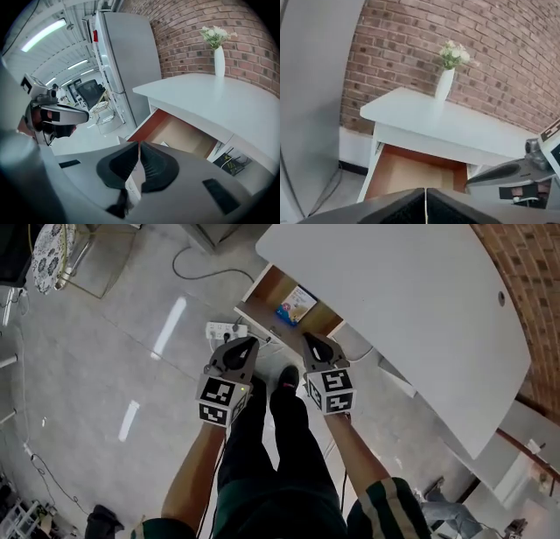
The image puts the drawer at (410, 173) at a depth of 434 mm.
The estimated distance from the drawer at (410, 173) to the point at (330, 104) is 590 mm.
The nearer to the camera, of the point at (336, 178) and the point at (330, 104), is the point at (330, 104).
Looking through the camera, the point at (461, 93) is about 869 mm away.
